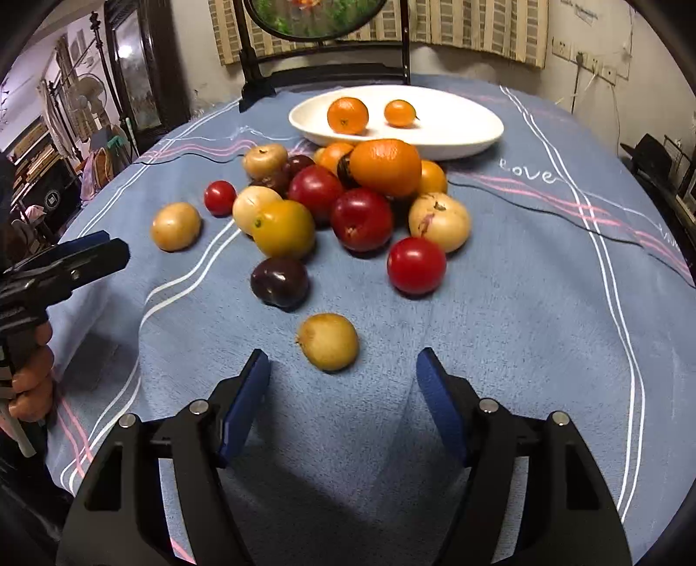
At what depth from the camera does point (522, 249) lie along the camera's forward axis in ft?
0.50

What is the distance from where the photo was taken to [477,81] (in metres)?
0.45

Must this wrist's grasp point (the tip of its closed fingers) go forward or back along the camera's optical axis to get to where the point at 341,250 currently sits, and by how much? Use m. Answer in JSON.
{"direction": "forward", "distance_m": 0.045}

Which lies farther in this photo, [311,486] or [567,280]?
[567,280]

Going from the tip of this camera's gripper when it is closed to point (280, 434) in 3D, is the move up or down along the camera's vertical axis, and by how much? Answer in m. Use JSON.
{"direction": "down", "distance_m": 0.031}

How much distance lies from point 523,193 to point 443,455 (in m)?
0.22

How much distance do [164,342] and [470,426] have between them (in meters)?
0.15

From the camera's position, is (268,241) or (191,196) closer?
(268,241)

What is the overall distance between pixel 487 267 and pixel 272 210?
5.28 inches

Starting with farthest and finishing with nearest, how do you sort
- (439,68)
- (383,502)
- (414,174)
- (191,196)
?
(439,68) > (191,196) > (414,174) > (383,502)

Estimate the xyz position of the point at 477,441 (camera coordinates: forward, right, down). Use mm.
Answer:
(61, 38, 45)

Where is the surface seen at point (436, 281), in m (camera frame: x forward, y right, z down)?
(0.135, 0.048, -0.001)

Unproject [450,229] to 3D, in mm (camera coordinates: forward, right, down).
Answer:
(144, 61, -32)

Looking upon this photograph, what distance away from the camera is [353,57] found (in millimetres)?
841

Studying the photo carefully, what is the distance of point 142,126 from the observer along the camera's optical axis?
1.14 m

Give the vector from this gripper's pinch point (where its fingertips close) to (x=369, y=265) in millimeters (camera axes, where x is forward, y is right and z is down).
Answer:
(34, 14, -48)

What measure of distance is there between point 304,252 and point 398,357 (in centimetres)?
8.2

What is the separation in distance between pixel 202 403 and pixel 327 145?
0.748 feet

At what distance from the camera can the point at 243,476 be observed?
9.1 cm

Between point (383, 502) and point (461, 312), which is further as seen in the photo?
point (461, 312)

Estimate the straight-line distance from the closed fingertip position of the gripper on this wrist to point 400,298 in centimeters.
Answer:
4.4

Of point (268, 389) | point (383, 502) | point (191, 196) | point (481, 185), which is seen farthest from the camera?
point (191, 196)

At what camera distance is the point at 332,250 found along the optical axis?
175mm

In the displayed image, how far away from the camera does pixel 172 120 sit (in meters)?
1.10

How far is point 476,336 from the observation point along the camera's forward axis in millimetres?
123

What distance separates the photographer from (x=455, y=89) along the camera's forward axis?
400mm

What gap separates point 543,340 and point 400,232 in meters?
0.12
